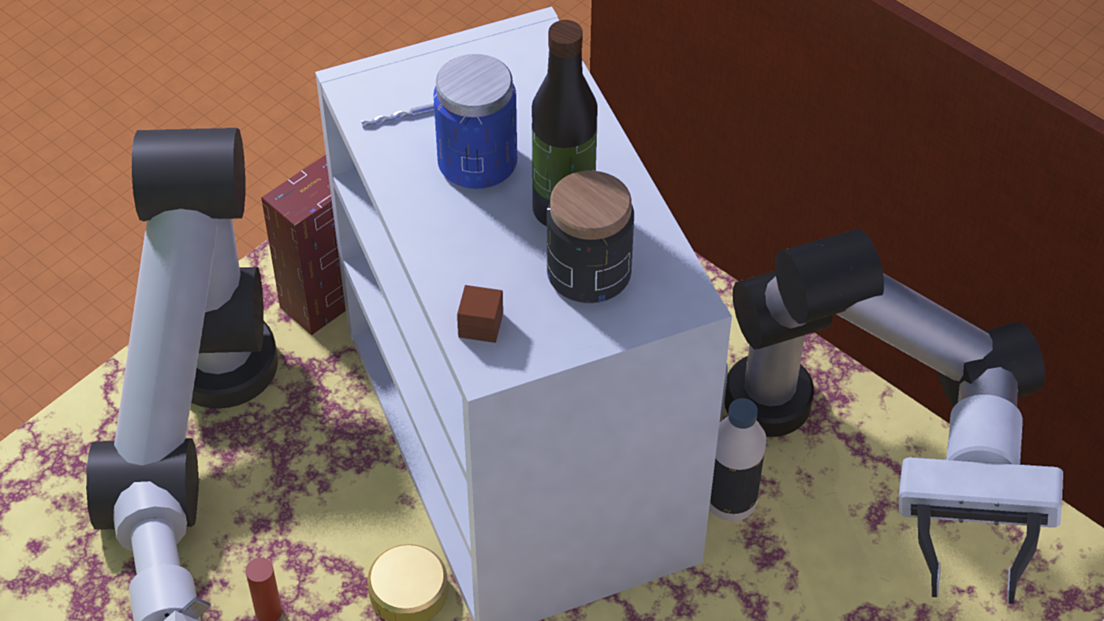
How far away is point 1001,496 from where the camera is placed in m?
1.932

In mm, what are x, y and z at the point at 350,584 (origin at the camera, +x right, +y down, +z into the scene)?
(-218, 297, 2156)

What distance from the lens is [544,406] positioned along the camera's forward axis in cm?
182.3

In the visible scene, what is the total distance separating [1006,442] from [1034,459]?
2.458 feet

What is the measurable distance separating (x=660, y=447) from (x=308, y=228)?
1.703ft

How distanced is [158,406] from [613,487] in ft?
1.676

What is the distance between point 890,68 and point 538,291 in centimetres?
76.0

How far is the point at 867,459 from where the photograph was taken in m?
2.258

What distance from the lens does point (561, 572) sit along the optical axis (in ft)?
6.786

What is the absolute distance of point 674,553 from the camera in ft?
6.998

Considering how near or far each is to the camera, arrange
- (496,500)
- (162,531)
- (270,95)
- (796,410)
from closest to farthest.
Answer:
(496,500)
(162,531)
(796,410)
(270,95)

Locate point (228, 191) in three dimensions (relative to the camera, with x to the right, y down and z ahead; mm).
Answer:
(-338, -124, 2080)

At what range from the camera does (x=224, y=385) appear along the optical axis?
7.469ft

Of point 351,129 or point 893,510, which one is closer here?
point 351,129

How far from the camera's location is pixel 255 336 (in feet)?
7.279

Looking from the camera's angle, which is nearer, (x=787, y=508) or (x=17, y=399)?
(x=787, y=508)

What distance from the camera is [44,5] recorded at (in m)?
3.733
